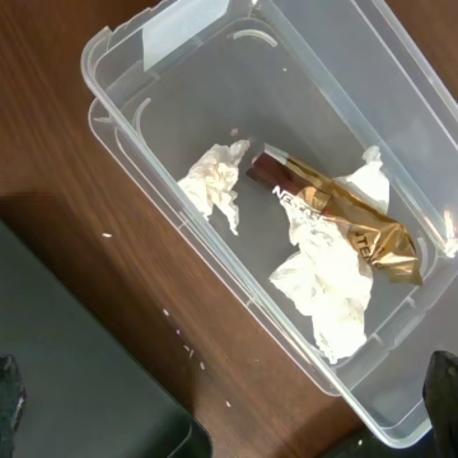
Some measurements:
Q1. What's the sideways correction so the jaws line up with the gold wrapper at (381, 239)? No need to be exact. Reply in plain English.
A1. The arm's lateral step to align the jaws with the gold wrapper at (381, 239) is 123 millimetres right.

Q2. Is the gold wrapper at (381, 239) still farther away than 100 millimetres along the line the tool tip is pointing?
A2. Yes.

